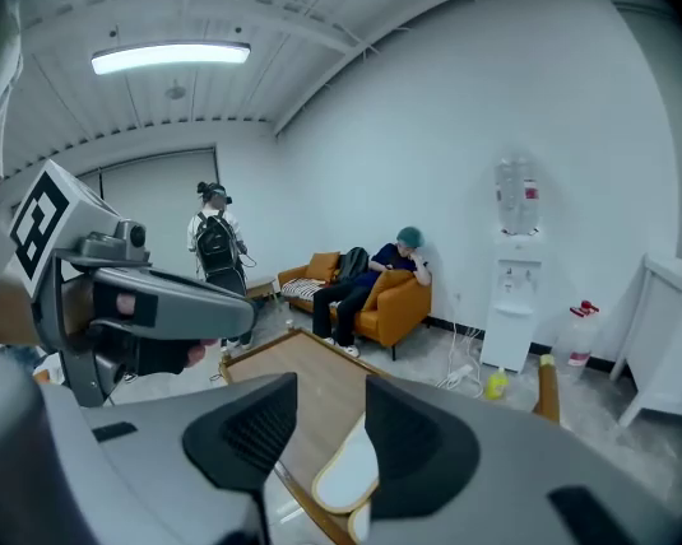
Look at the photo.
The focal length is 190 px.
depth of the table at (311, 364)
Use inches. 18.8
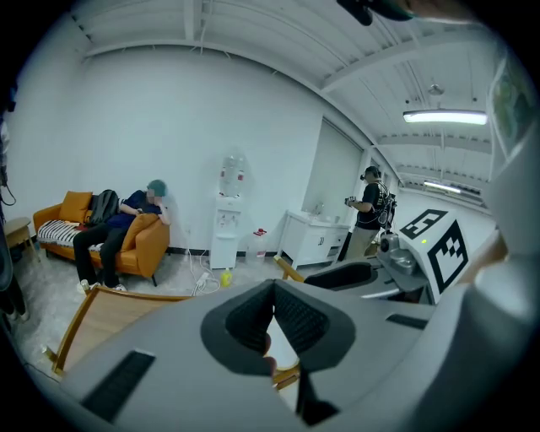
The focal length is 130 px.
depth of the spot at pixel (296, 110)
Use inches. 58.9
